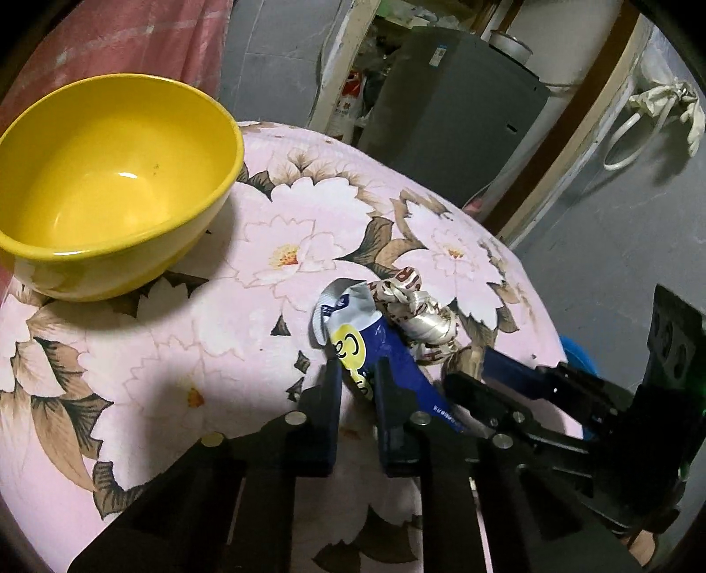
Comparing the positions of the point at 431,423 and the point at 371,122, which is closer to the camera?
the point at 431,423

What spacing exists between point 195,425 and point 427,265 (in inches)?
6.36

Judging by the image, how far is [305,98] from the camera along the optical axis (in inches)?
16.54

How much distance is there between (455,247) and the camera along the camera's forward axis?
0.632 ft

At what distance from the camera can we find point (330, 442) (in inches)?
2.86

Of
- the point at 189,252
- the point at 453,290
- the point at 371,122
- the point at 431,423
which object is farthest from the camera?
the point at 371,122

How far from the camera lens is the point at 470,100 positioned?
70.6cm

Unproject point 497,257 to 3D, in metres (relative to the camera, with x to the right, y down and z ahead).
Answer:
(0.135, -0.038, 0.229)

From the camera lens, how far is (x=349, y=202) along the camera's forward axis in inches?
6.73

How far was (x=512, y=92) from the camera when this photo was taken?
66.5 cm

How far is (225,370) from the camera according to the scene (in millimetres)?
103

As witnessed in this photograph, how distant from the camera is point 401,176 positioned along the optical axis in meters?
0.236

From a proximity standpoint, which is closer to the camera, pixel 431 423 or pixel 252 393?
pixel 431 423

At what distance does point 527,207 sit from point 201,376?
949 millimetres

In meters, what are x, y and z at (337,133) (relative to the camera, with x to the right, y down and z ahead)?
(-0.089, -0.877, 1.261)

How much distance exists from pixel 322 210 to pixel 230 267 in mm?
68

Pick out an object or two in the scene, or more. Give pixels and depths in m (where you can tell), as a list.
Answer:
- crumpled white wrapper (419,309): 0.134 m
- yellow bowl (110,176)
- blue snack wrapper (388,353): 0.128 m
- grey cabinet (450,102): 0.717 m

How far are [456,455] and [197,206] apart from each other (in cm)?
11.1
